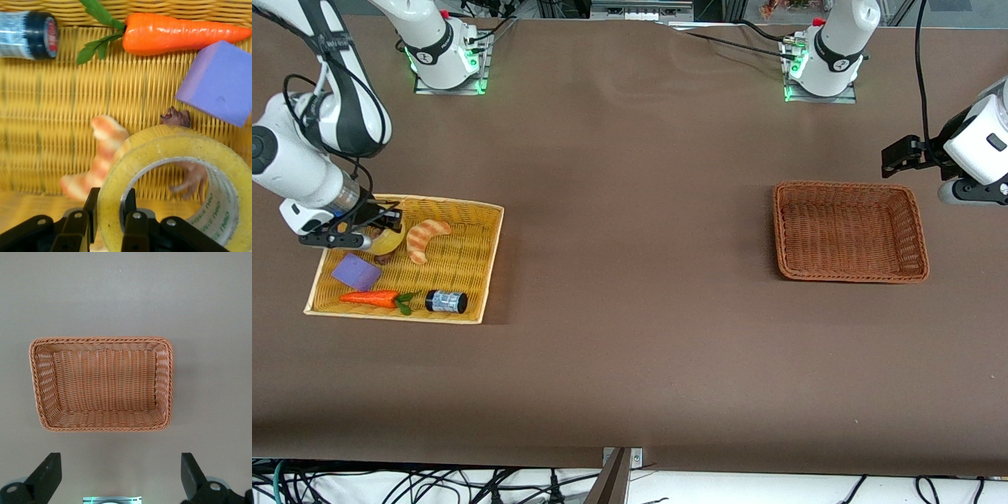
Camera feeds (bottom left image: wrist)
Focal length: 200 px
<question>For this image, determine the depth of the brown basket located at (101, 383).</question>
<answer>56.1 cm</answer>
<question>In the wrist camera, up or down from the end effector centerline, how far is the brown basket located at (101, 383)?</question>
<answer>1.8 cm up</answer>
